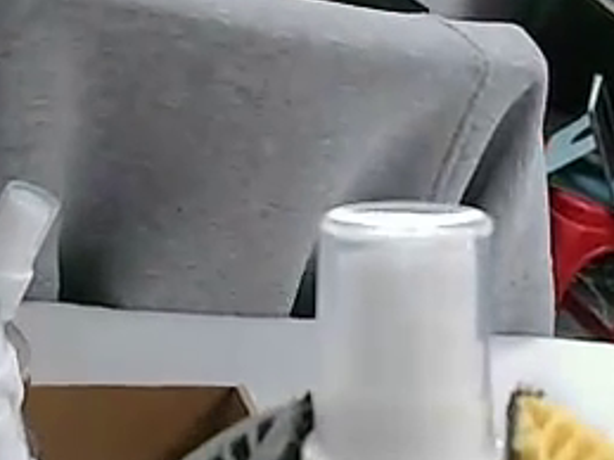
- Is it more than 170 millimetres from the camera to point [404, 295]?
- No
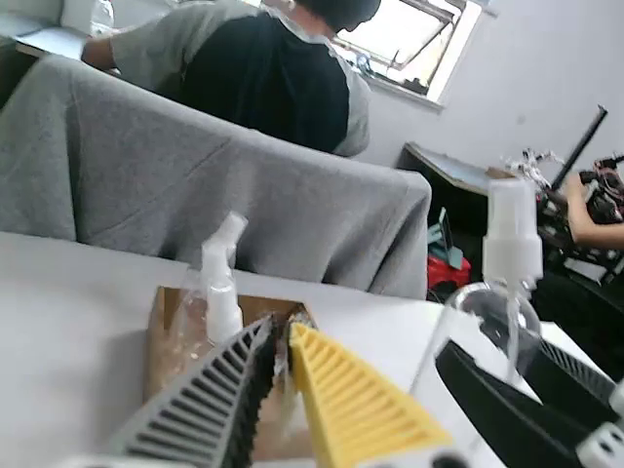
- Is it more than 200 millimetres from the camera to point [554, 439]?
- No
